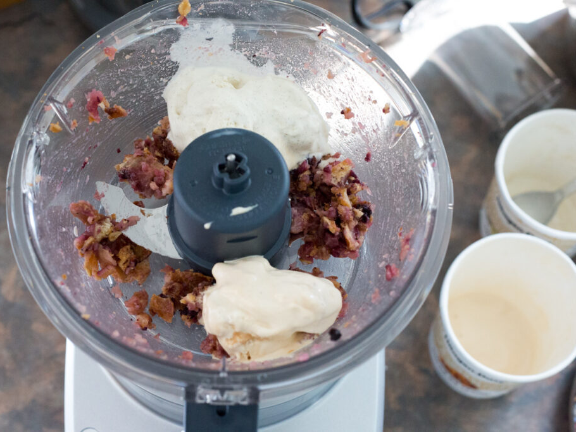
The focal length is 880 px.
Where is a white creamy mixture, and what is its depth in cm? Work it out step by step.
Location: (244, 110)
Edges: (164, 92), (327, 128)
Size in the image = sqrt((327 - 164)^2 + (128 - 92)^2) = 167 px
Actual size ≈ 9.0 cm
Depth = focal length * actual size / size in the image = 880 * 9.0 / 167 = 47.4 cm
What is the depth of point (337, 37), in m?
0.50
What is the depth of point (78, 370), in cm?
52.9
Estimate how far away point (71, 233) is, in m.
0.47
